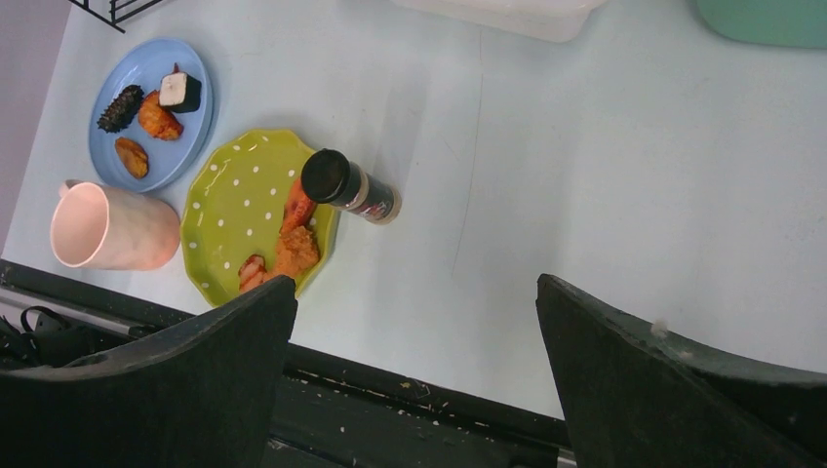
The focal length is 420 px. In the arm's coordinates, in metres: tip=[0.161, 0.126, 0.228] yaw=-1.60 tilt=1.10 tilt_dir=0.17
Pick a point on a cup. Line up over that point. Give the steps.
Cup: at (116, 228)
Where the gripper would land: (514, 300)
Error right in the picture ~ -0.373 m
Error up in the picture ~ 0.070 m
Picture right, in the arm's axes = (cos(yaw), sin(yaw)) = (cos(-1.60), sin(-1.60)) = (-0.029, -1.000)
Picture up, in the arm's axes = (-sin(yaw), cos(yaw)) = (1.000, -0.029)
Move = error right * picture right + error up * picture up = -0.373 * (-0.029, -1.000) + 0.070 * (1.000, -0.029) = (0.081, 0.371) m
Target = tip + move = (0.161, 0.126) + (0.081, 0.371) = (0.242, 0.497) m
Distance to move = sqrt(0.081**2 + 0.371**2) = 0.380 m
Lined up before the move (within 0.02 m)? 0.380 >= 0.02, so no
